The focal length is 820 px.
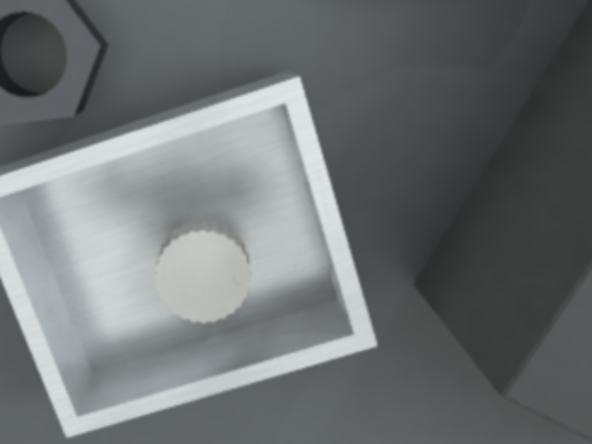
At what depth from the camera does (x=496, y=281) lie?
0.756 ft

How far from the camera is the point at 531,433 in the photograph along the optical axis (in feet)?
0.993

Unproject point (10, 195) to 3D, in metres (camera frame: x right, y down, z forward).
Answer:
(-0.089, -0.008, 0.249)

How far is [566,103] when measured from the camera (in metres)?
0.247

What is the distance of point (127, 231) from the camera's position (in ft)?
0.882

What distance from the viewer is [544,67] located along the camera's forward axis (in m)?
0.274

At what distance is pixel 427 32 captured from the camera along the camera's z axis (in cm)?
26.7

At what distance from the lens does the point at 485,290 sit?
9.20 inches

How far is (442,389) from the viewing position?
0.296 meters
